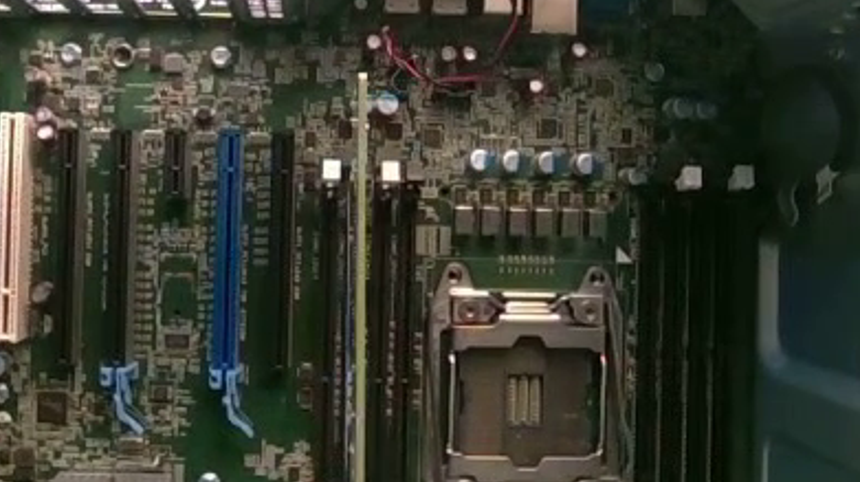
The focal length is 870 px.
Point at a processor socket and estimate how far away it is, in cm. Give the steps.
Location: (526, 373)
Opposite edges: (438, 394), (623, 399)
Span in pixels = √((623 - 438)² + (399 - 394)²) = 185 px
True span ≈ 7.2 cm
Distance = focal length × true span / span in pixels = 870 × 7.2 / 185 = 33.9 cm
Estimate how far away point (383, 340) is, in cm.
33.5
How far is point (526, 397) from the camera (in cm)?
33.5
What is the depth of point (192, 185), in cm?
33.8
